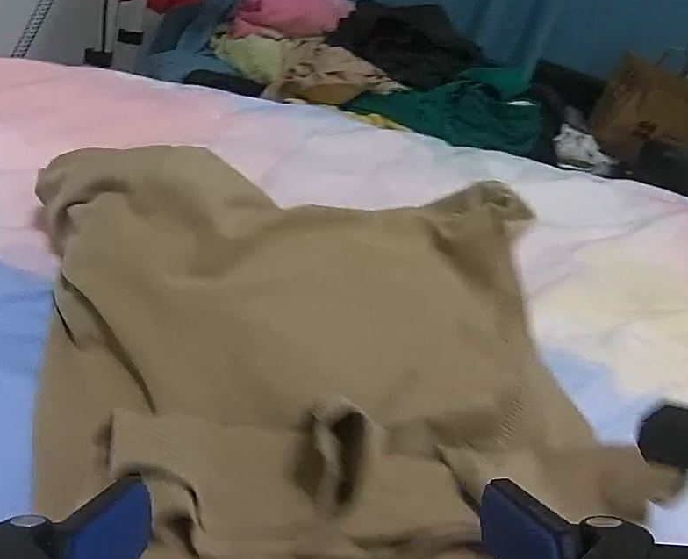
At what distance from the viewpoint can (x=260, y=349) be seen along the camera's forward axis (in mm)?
278

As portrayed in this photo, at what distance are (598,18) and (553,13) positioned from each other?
0.638ft

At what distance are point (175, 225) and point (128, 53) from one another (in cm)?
104.8

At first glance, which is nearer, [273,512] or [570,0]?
[273,512]

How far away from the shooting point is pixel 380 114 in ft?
4.11

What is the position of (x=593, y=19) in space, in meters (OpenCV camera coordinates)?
(0.744, -0.784, 1.736)

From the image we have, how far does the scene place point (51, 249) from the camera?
34.4 cm

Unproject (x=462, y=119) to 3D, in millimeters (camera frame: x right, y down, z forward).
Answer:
(239, -325, 1282)

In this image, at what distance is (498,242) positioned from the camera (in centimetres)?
37.1

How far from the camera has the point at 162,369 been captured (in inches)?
10.54

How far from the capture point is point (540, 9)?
1.67m

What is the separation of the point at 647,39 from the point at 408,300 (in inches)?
75.48

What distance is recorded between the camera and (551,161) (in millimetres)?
1311

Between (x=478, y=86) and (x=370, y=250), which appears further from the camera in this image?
(x=478, y=86)

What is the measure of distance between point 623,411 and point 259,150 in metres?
0.35

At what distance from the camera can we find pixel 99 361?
0.898 feet

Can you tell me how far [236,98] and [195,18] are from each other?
0.87 m

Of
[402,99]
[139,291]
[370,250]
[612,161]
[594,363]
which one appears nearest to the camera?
[139,291]

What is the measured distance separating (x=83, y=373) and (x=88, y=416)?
27mm

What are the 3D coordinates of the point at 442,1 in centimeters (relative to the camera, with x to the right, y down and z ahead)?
(27.0, -75.8, 164.4)

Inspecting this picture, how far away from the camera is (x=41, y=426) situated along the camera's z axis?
0.775 ft

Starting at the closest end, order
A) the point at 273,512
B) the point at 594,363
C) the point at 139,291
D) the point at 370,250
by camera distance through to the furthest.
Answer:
1. the point at 273,512
2. the point at 139,291
3. the point at 370,250
4. the point at 594,363

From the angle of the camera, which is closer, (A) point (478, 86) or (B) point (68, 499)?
(B) point (68, 499)
